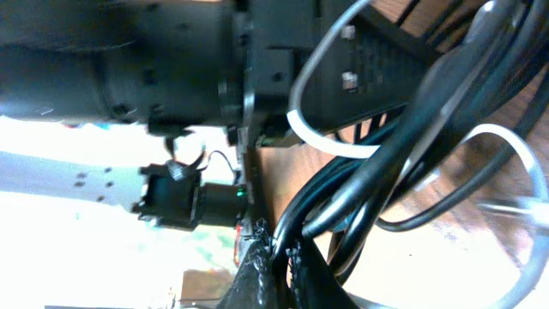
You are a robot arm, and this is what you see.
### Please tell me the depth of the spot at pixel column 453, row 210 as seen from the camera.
Its depth is about 13.5 centimeters.

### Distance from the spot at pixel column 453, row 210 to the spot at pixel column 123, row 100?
Estimated: 15.6 centimeters.

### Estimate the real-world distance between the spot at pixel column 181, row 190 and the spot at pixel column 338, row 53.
It comes to 32.2 centimeters.

